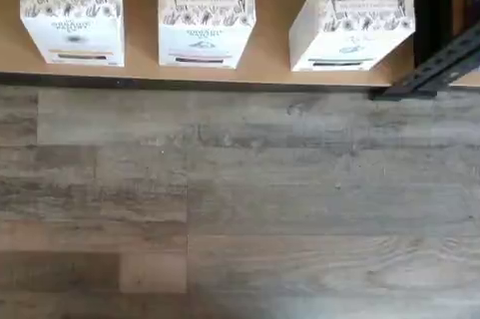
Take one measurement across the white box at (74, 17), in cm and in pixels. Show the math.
True size ≈ 12.5 cm
Endpoints: (21, 15), (123, 19)
Apparent size = sqrt((123 - 21)^2 + (19 - 15)^2) = 102 px
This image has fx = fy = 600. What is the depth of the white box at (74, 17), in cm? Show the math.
Depth = focal length * true size / apparent size = 600 * 12.5 / 102 = 73.5 cm
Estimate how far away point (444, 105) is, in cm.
101.1
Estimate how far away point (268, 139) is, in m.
0.991
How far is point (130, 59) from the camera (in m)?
0.930
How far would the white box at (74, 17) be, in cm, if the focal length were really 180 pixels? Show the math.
Depth = focal length * true size / apparent size = 180 * 12.5 / 102 = 22.1 cm
